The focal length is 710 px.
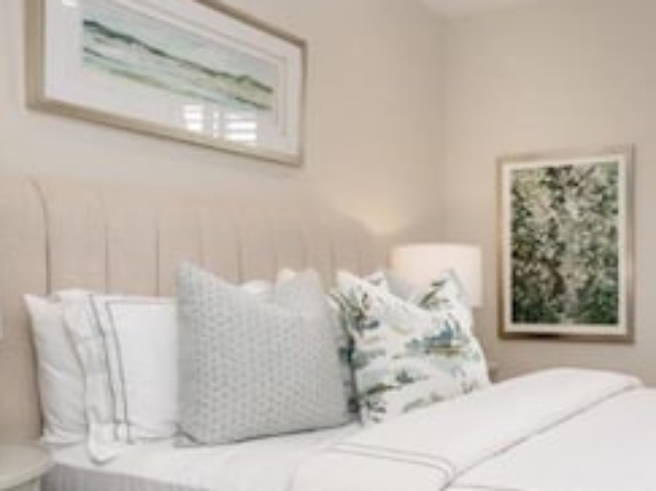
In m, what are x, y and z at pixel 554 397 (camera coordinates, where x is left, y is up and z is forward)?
(-0.66, -0.44, 1.93)

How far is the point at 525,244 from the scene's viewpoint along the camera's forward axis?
3.91 m

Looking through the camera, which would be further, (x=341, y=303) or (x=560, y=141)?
(x=560, y=141)

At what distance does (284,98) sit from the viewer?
126 inches

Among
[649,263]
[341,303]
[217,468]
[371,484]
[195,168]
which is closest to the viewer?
[371,484]

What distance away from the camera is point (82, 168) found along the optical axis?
256 cm

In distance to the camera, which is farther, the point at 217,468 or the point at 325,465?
the point at 217,468

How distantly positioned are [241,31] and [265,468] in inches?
75.8

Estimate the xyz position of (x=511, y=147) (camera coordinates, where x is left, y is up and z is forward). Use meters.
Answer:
(-1.07, 0.56, 3.99)

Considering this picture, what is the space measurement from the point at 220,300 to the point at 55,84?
3.05 feet

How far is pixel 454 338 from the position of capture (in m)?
2.20

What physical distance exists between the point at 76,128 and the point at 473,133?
2285 millimetres

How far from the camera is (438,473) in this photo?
4.28 ft

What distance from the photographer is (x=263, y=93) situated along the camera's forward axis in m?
3.11

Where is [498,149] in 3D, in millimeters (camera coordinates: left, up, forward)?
(-1002, 552, 4045)

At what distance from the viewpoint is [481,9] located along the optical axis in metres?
4.12

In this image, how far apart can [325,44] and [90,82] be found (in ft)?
3.97

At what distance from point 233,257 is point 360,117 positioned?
1234 mm

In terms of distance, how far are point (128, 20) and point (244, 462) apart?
1641mm

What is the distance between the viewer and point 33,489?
1759 millimetres

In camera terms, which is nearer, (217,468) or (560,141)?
(217,468)

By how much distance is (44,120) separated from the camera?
2487 mm

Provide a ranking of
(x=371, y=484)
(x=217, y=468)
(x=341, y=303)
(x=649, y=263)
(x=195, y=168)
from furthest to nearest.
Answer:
1. (x=649, y=263)
2. (x=195, y=168)
3. (x=341, y=303)
4. (x=217, y=468)
5. (x=371, y=484)
